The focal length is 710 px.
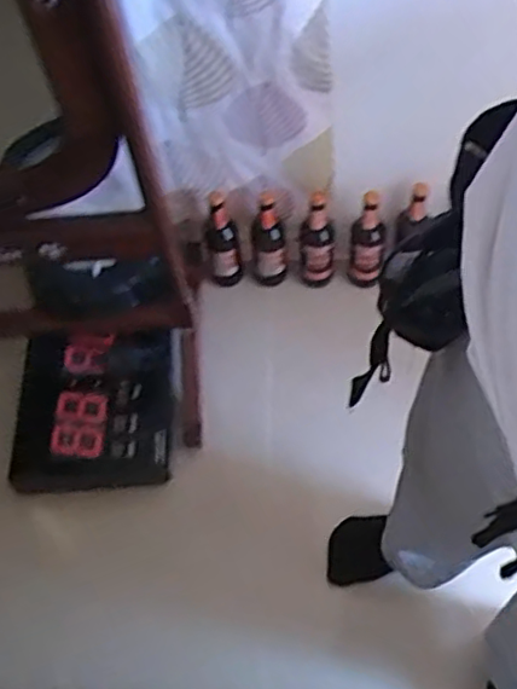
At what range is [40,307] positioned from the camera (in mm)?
1061

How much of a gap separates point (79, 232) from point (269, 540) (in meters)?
0.510

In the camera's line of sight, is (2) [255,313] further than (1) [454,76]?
Yes

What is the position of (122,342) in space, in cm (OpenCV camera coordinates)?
(-20.8, -0.3, 109.2)

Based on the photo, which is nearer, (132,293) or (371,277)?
(132,293)

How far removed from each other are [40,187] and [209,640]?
0.642 m

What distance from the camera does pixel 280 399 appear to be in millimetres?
1122

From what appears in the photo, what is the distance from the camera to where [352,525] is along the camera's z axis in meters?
1.020

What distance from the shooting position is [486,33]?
100.3 centimetres

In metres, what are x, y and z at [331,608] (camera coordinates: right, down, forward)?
(0.102, 0.368, 1.011)

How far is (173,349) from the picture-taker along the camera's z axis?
1119mm

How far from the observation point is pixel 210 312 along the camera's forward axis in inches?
45.32

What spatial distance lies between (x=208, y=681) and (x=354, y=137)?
78.2 cm

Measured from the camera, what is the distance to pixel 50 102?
128.8cm

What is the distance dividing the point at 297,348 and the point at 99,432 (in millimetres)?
340

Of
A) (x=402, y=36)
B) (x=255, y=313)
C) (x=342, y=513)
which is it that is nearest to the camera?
(x=402, y=36)

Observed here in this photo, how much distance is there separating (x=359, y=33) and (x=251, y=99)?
0.170m

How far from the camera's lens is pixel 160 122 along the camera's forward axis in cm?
101.6

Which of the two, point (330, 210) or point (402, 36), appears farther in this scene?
point (330, 210)

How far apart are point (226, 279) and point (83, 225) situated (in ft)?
1.115

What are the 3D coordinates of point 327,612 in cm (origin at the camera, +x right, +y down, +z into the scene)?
(9.7, 37.2, 101.0)

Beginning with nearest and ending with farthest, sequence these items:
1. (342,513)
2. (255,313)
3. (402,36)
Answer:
(402,36) < (342,513) < (255,313)

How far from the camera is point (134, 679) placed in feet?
3.092
